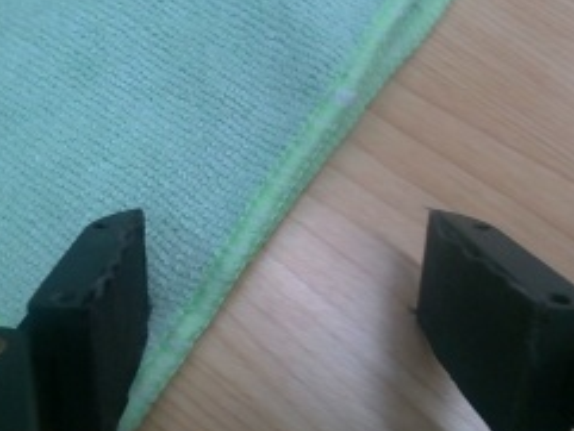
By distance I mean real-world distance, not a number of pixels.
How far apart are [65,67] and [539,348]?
107 mm

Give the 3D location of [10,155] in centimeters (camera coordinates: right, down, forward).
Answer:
(-5.7, -1.2, 10.2)

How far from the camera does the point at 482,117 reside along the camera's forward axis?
0.131 metres

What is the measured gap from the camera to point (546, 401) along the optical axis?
6.9 centimetres

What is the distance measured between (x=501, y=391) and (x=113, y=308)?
54 millimetres

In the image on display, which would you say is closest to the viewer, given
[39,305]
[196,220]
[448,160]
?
[39,305]

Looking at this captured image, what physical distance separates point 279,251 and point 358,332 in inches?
0.92

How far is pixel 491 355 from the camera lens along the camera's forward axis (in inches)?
2.92

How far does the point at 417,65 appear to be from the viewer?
0.443ft

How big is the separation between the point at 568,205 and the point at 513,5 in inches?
2.38

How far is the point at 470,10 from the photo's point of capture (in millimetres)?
145

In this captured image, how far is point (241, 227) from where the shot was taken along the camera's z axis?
0.324ft

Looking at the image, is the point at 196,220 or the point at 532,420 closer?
the point at 532,420

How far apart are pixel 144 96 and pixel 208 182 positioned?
26 millimetres

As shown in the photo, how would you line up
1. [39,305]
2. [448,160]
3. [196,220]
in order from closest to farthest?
[39,305] < [196,220] < [448,160]

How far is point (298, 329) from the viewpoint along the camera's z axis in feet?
0.352

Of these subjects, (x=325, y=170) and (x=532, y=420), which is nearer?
(x=532, y=420)

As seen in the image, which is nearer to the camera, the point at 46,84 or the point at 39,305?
the point at 39,305

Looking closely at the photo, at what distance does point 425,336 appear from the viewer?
0.109 m

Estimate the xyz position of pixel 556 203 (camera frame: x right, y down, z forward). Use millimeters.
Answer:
(60, -3, 123)

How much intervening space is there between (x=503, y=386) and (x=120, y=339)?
0.054 meters

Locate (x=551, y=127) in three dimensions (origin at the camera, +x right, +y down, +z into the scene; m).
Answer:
(0.063, -0.021, 0.131)

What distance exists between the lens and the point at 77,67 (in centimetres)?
11.4
